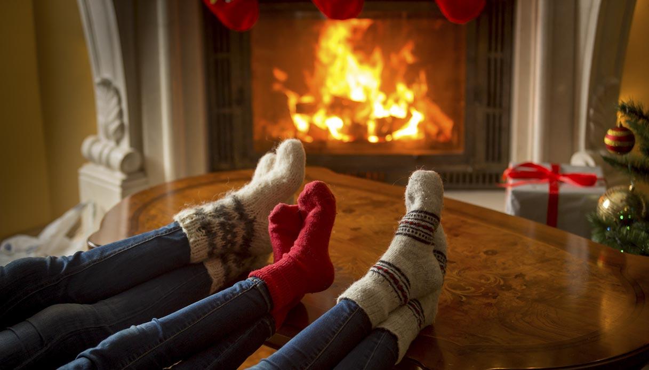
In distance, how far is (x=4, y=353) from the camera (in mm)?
956

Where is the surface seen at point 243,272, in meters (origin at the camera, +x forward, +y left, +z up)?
(1.28, 0.16, -0.17)

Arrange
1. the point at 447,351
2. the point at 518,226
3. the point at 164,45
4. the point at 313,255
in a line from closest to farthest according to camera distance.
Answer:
the point at 447,351, the point at 313,255, the point at 518,226, the point at 164,45

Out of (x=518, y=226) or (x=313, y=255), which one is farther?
(x=518, y=226)

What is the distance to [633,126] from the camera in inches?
60.4

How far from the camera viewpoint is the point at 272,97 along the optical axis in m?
2.75

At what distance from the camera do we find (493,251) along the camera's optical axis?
133 centimetres

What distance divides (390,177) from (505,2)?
827 millimetres

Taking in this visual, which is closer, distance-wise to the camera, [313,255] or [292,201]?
[313,255]

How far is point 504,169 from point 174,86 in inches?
54.4

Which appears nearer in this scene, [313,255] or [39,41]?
[313,255]

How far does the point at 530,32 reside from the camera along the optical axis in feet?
8.30

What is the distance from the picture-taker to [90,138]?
278 cm

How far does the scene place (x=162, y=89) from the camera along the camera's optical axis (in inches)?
104

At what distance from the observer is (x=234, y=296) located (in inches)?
40.6

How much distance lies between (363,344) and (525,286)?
1.19 feet

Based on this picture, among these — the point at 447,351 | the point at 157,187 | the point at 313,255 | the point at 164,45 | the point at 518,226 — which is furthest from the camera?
the point at 164,45

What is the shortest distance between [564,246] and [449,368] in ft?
1.79

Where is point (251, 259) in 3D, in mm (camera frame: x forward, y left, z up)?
(1296, 145, -149)

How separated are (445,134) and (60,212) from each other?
175 cm

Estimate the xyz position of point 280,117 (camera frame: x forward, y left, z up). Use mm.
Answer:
(2762, 187, 288)

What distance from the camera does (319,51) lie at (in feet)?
8.88

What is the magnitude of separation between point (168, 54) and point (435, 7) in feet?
3.52
